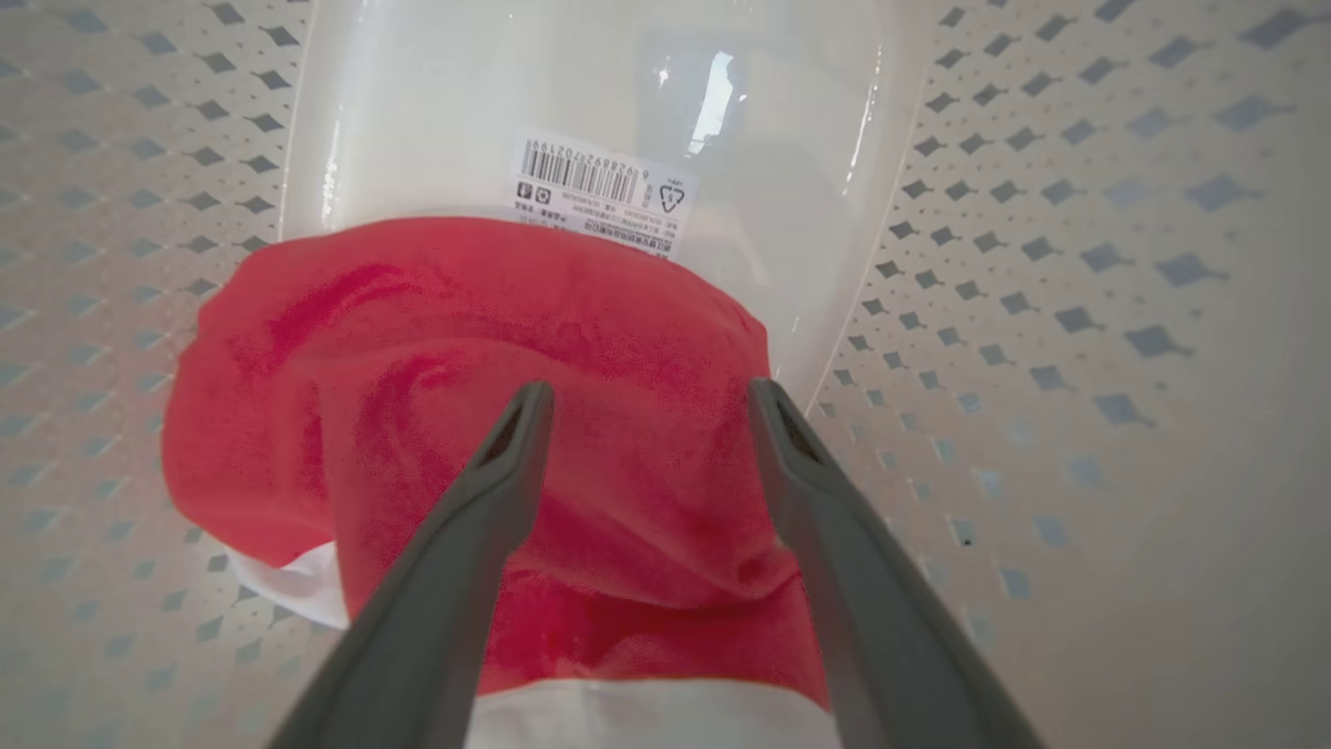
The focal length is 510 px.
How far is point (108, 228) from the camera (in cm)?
12.2
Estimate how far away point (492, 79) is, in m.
0.166
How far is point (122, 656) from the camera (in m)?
0.123
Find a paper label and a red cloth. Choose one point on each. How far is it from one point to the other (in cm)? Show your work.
Paper label: at (603, 194), depth ≈ 17.4 cm
Red cloth: at (386, 308), depth ≈ 14.5 cm
Offset in the image plane ≈ 7.2 cm
Depth offset = 17.4 − 14.5 = 2.9 cm
Total distance = √(offset in the image plane² + depth offset²) = √(7.2² + 2.9²) = 7.8 cm
